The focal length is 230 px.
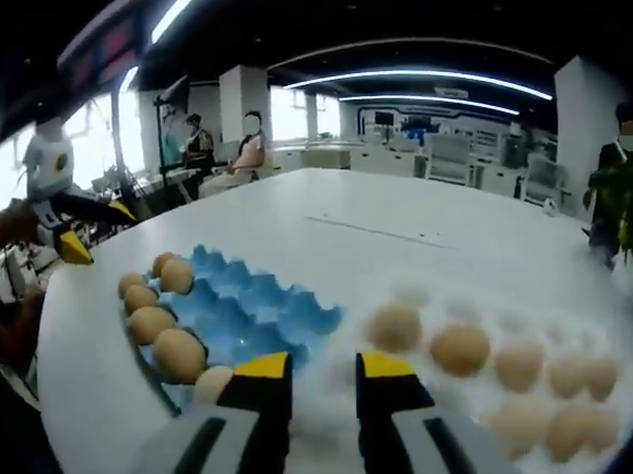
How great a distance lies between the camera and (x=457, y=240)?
1.120 feet

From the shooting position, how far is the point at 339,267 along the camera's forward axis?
0.293 m

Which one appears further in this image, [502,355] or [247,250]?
[247,250]

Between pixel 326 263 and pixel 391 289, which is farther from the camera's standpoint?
pixel 326 263

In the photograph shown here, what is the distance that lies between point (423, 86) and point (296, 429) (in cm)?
673.9

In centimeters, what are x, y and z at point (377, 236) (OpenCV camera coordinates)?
(10.2, -0.1, 37.2)

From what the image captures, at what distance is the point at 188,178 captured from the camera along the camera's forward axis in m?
1.963

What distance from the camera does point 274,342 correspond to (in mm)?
156

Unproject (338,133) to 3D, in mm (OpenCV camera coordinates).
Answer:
(610, -2998, 6145)

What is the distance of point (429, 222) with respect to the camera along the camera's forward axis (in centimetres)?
42.0

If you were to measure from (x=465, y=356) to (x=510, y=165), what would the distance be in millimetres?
3225

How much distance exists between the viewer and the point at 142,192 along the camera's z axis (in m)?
1.591

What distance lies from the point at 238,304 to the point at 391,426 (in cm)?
16.2

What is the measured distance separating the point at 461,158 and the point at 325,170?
173.2cm

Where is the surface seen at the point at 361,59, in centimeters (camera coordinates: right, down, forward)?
(84.3, -355.5, 348.7)

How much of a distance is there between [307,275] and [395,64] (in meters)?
5.056

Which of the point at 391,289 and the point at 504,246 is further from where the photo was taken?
the point at 504,246

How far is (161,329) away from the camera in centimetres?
13.8

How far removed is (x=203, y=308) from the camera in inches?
7.69

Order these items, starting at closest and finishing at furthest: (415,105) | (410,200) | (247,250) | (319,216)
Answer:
(247,250) < (319,216) < (410,200) < (415,105)

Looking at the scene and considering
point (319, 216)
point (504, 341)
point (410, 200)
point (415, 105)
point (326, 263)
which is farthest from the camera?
point (415, 105)

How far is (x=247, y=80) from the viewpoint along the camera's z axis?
3458 mm

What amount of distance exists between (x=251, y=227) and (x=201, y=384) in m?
0.359
